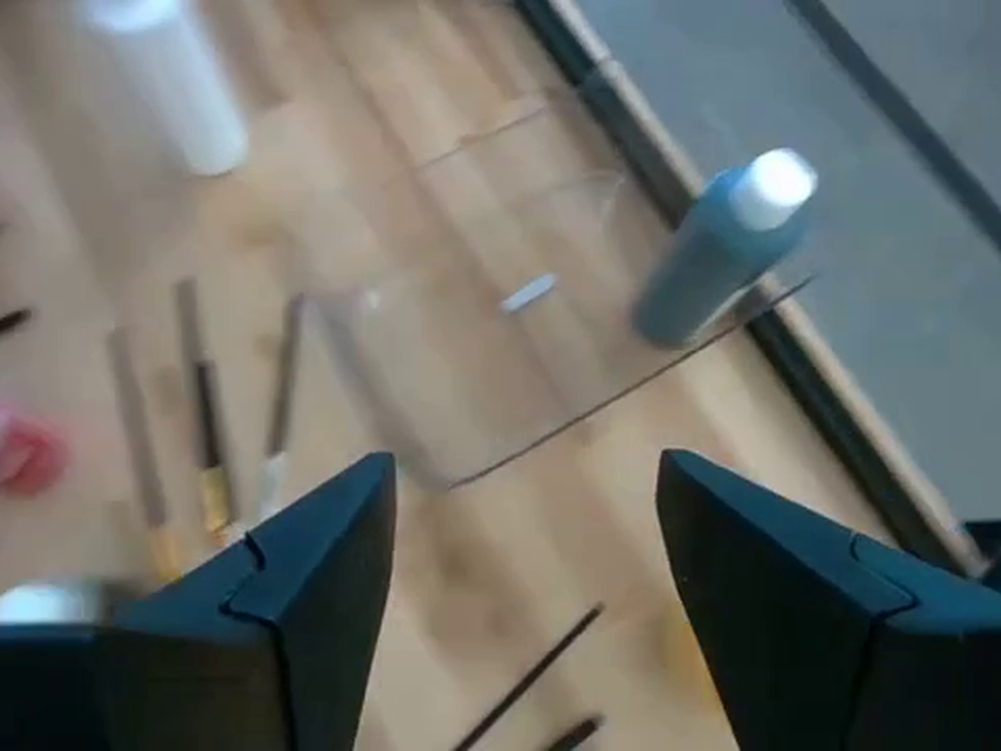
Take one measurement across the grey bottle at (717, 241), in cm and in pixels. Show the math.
Actual span ≈ 4.8 cm
Edge pixels: (688, 212), (756, 280)
Apparent span = √((756 - 688)² + (280 - 212)²) = 96 px
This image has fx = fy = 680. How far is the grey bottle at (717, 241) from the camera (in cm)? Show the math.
Distance from the camera = focal length × actual span / apparent span = 680 × 4.8 / 96 = 34.0 cm
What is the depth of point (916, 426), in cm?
131.8
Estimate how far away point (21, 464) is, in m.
0.365
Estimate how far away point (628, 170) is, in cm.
47.9
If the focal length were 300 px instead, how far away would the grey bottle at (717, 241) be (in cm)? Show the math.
Distance from the camera = focal length × actual span / apparent span = 300 × 4.8 / 96 = 15.0 cm
